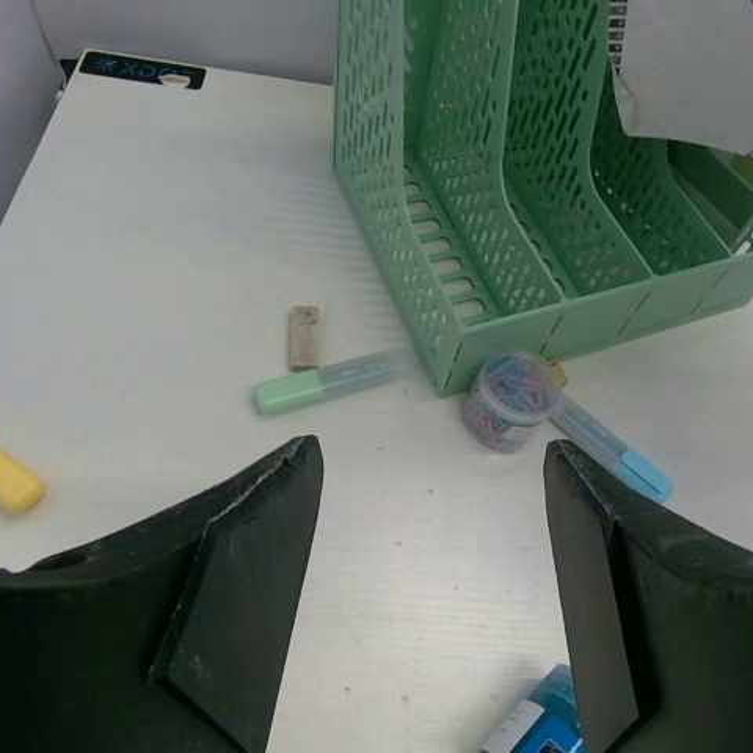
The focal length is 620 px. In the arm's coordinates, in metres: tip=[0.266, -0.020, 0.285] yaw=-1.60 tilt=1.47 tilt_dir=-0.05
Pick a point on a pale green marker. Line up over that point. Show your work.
Pale green marker: pixel (298, 391)
Going straight down, the gripper lands at: (353, 650)
Offset right in the picture ≈ -0.056 m
Offset up in the picture ≈ 0.165 m
Picture right, in the arm's axes = (cos(yaw), sin(yaw)) = (cos(-1.60), sin(-1.60)) = (-0.029, -1.000)
Picture up, in the arm's axes = (-sin(yaw), cos(yaw)) = (1.000, -0.029)
Move = offset right × picture right + offset up × picture up = -0.056 × (-0.029, -1.000) + 0.165 × (1.000, -0.029) = (0.167, 0.051) m
New position = tip + move = (0.266, -0.020) + (0.167, 0.051) = (0.433, 0.031) m
Length of the move = √(0.167² + 0.051²) = 0.175 m
Lined up before moving (within 0.02 m)? 0.175 ≥ 0.02, so no
